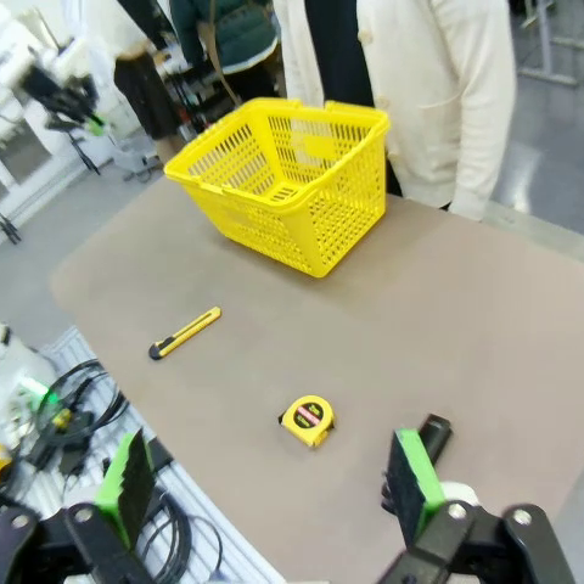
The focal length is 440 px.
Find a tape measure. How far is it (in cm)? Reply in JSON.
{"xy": [308, 419], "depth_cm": 53.5}
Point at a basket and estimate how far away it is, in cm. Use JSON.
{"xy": [286, 175], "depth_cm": 91.2}
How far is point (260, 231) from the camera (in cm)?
70.3
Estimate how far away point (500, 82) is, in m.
0.556
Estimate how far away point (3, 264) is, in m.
3.580
